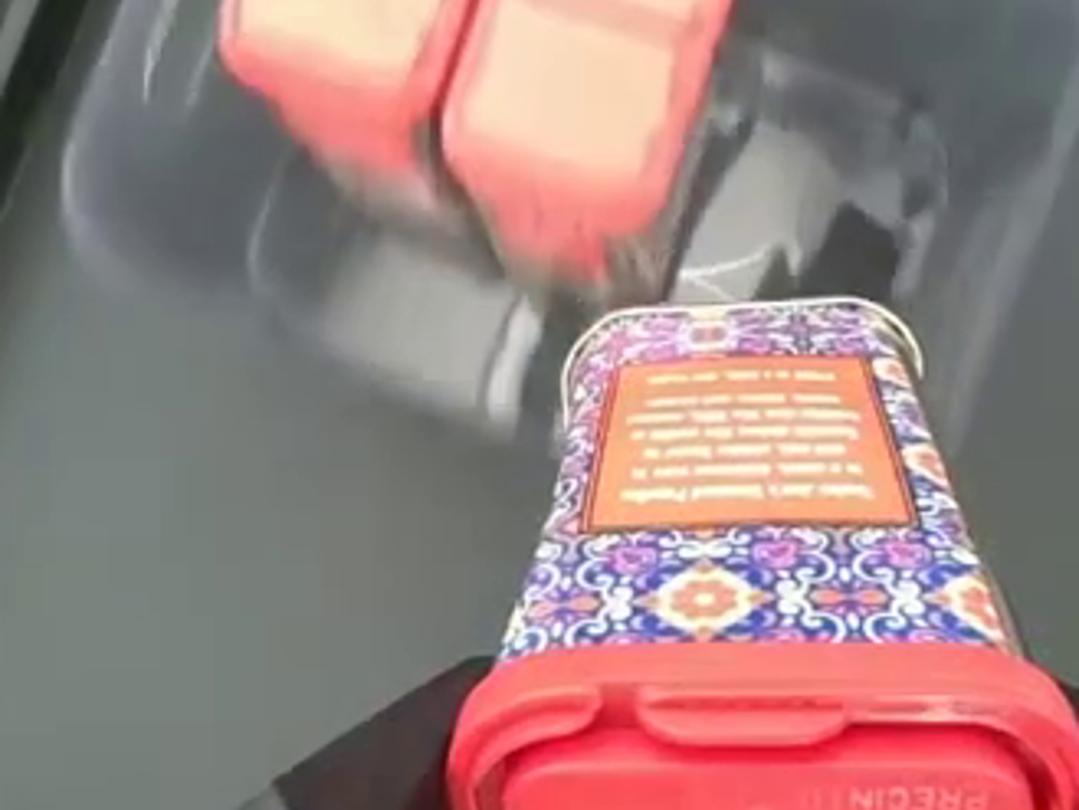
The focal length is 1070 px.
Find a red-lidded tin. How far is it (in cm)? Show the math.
Position in the image: (775, 772)
Endpoints: (467, 706), (1067, 706)
Apparent size = 1067 - 467 = 600 px
Physical size ≈ 4.3 cm
Depth = focal length · physical size / apparent size = 1070 · 4.3 / 600 = 7.7 cm
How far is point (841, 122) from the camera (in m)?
0.301
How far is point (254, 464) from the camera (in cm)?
30.1
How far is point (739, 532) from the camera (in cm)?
9.3
